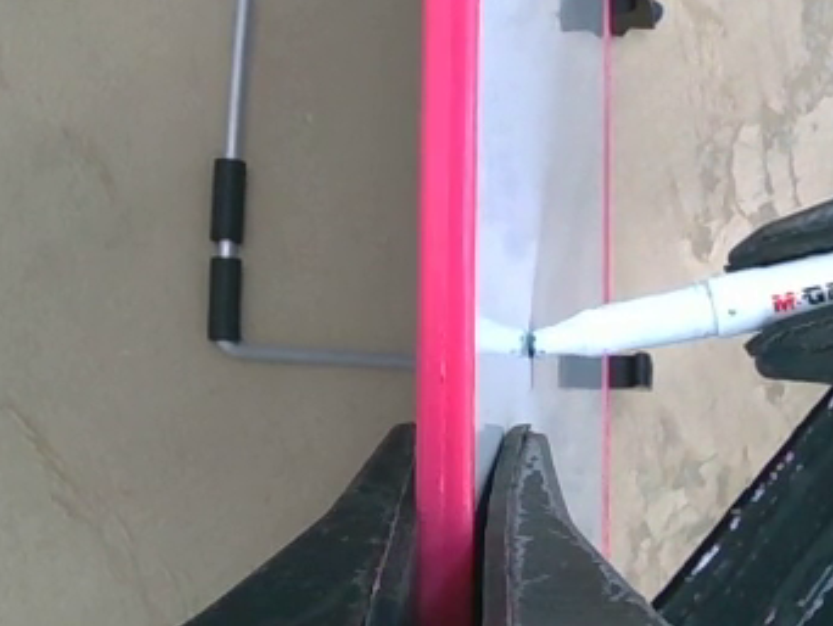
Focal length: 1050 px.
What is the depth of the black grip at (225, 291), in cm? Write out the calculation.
Physical size: about 2.8 cm
Edges: (225, 256), (225, 342)
Size in the image = 342 - 256 = 86 px
Depth = focal length * physical size / size in the image = 1050 * 2.8 / 86 = 34.2 cm
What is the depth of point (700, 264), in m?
0.483
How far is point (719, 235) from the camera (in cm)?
49.2
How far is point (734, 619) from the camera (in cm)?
46.6
